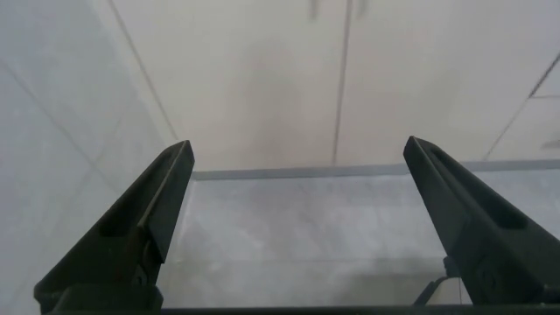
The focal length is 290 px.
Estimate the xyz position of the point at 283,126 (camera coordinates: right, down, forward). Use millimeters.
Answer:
(13, -79, 658)

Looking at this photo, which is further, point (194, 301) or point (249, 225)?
point (249, 225)

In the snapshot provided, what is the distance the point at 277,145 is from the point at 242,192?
0.207m

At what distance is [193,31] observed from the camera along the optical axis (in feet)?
1.611

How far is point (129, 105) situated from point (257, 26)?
0.281 metres

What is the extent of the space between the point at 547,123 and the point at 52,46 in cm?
97.7

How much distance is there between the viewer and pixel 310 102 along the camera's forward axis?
609 millimetres

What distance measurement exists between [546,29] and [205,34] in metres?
0.602

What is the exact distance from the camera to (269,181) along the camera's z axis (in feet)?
2.802

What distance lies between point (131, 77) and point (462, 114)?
705 millimetres

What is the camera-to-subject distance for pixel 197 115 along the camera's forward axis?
62.5 centimetres

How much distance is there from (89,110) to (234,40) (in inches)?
10.32

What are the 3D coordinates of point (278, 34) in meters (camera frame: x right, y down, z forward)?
(0.001, -0.220, 0.499)

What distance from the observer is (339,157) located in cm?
74.1

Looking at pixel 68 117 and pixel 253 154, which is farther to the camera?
pixel 253 154

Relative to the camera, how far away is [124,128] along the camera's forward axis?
529 millimetres

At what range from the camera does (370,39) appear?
511 mm

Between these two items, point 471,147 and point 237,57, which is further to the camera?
point 471,147

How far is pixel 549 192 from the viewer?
31.76 inches

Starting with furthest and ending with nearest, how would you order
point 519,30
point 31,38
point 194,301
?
point 194,301 > point 519,30 > point 31,38

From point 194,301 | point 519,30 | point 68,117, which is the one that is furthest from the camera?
point 194,301

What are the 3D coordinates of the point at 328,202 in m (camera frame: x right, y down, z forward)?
(0.139, 0.116, 0.800)

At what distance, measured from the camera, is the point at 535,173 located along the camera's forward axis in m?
0.854
